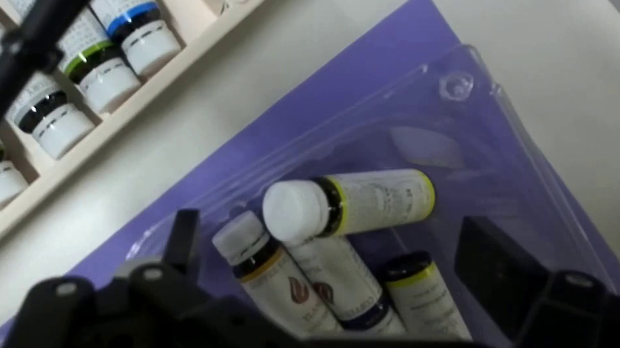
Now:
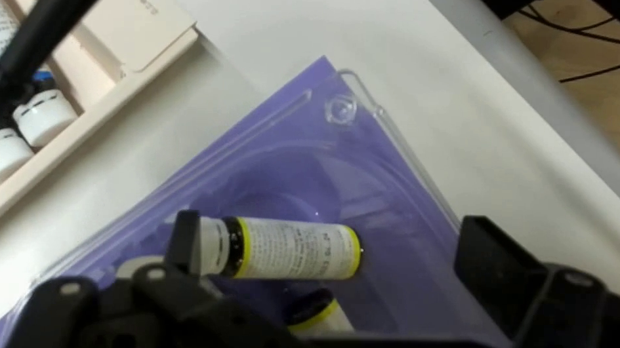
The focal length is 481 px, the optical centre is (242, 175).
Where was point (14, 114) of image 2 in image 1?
[122, 44]
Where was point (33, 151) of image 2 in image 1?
[141, 81]
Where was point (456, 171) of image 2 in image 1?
[555, 113]
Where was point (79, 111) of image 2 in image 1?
[182, 44]
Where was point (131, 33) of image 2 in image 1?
out of view
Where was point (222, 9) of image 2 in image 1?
out of view
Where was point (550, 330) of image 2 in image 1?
on the gripper
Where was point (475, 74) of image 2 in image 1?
[588, 9]
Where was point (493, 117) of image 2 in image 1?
[602, 57]
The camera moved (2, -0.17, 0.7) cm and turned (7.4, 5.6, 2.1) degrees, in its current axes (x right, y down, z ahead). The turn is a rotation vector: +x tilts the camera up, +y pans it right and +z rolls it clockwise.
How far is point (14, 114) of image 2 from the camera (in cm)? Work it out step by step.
In image 1: (122, 44)
Lens distortion: small
With the camera's turn undone = (122, 44) rotated by (-7.4, -5.6, -2.1) degrees = (71, 111)
Parallax in x = 71 − 14 = 57 px
Pixels from centre = 71 − 242 = -171 px
Depth = (focal length × move right − pixels from centre × move ahead) ÷ parallax = (481 × 2 − (-171) × 0.7) ÷ 57 = (962 − (-119.7)) ÷ 57 = 1081.7 ÷ 57 = 19.0 cm
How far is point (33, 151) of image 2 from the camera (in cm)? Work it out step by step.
In image 1: (141, 81)
Lens distortion: small
With the camera's turn undone = (141, 81) rotated by (-7.4, -5.6, -2.1) degrees = (90, 147)
Parallax in x = 90 − 33 = 57 px
Pixels from centre = 90 − 242 = -152 px
Depth = (focal length × move right − pixels from centre × move ahead) ÷ parallax = (481 × 2 − (-152) × 0.7) ÷ 57 = (962 − (-106.4)) ÷ 57 = 1068.4 ÷ 57 = 18.7 cm
